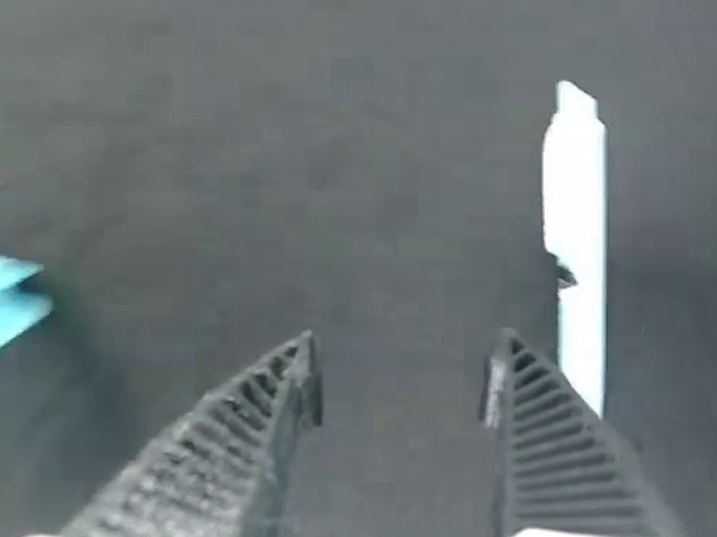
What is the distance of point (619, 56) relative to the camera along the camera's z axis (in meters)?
0.226

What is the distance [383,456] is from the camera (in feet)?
0.703

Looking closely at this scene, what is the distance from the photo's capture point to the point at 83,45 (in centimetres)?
24.8

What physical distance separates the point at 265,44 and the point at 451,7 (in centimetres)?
7.0

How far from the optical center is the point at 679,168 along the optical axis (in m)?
0.220

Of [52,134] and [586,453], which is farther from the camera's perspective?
[52,134]

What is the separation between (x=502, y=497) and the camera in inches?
3.55

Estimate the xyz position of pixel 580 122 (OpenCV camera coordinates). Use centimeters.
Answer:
(7.9, -5.2, 22.4)

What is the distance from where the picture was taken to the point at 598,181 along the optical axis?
8.70 inches

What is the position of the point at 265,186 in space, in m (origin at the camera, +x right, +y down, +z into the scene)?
(-0.034, -0.030, 0.231)

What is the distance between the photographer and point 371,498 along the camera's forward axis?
21.2 cm

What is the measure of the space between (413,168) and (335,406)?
0.089 meters

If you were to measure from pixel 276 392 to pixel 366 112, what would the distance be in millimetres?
143

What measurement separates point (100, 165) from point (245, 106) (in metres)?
0.058

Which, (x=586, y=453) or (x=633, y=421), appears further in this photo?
(x=633, y=421)

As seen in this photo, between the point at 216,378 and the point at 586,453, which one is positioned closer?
the point at 586,453

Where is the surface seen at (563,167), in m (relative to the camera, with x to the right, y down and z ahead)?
(0.073, -0.036, 0.222)

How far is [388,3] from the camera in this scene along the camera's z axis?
0.237 metres

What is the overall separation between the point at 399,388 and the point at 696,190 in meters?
0.125

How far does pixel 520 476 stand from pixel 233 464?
4.3cm

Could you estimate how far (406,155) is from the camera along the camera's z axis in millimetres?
228
